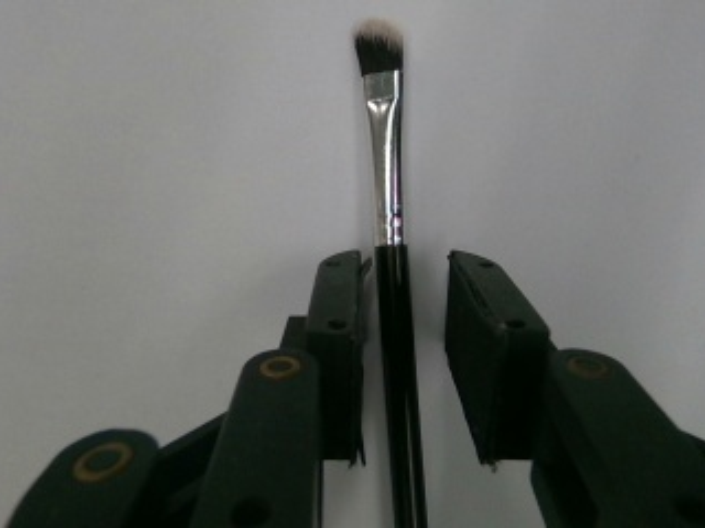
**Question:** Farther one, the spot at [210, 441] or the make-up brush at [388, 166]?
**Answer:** The make-up brush at [388, 166]

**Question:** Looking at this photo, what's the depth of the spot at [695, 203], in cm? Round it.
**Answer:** Roughly 11 cm

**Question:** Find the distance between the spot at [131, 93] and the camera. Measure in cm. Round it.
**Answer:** Roughly 11 cm

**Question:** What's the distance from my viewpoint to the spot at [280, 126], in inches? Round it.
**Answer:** Roughly 4 in

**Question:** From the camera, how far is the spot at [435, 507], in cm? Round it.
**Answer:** Roughly 11 cm

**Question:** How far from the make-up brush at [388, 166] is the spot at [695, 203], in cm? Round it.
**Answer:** Roughly 7 cm

